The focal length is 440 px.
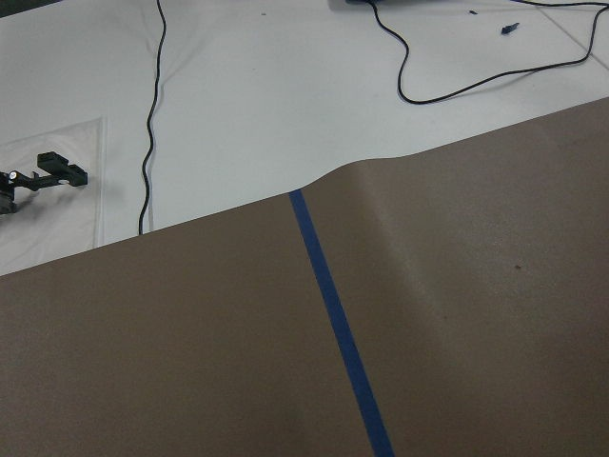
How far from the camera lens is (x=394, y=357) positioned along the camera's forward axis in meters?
0.265

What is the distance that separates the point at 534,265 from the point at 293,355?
0.543 ft

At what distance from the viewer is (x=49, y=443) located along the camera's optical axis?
0.868ft

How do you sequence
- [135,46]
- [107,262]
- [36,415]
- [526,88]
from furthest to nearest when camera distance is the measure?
[135,46] > [526,88] > [107,262] > [36,415]

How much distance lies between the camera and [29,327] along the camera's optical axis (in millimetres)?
311

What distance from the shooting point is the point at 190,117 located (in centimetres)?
58.1

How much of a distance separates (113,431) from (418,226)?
23.6cm

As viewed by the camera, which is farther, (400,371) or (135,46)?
(135,46)

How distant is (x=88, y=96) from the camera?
63.7 cm

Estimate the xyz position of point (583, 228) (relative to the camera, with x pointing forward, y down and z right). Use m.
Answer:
(0.296, -0.001, 0.187)

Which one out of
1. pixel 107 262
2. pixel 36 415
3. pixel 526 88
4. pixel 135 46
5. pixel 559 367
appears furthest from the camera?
pixel 135 46

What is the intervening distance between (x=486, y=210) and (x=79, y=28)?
75.0cm

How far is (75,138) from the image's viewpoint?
0.586m

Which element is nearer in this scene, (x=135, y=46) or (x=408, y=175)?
(x=408, y=175)

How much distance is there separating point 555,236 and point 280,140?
331 mm

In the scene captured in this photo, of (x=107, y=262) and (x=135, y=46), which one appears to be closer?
(x=107, y=262)

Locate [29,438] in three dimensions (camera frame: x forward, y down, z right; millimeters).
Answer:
(268, 126, -168)

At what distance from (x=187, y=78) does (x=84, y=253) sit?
14.65 inches

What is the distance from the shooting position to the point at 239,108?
1.902 feet

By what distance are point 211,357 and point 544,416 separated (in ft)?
0.637

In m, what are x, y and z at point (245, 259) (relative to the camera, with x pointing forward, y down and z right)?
(0.318, 0.020, -0.042)

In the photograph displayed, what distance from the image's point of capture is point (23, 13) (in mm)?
807

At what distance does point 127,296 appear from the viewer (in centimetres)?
31.4
